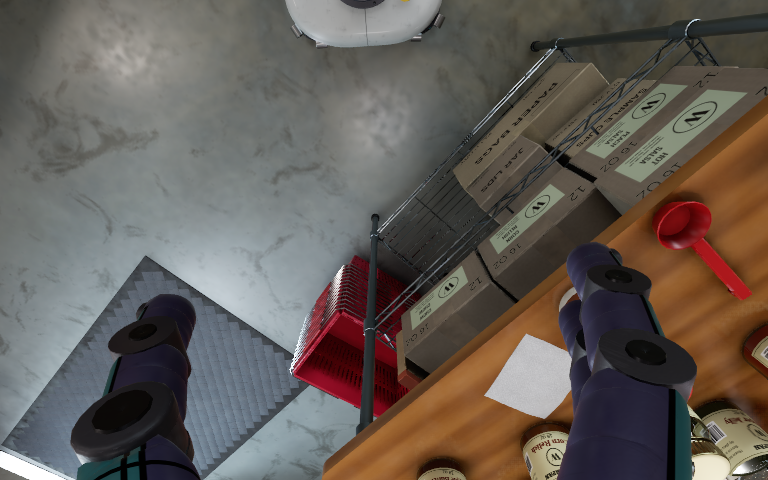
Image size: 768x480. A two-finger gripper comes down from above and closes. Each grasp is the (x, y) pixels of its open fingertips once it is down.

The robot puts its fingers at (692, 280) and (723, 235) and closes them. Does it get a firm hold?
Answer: Yes

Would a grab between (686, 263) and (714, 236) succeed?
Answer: Yes

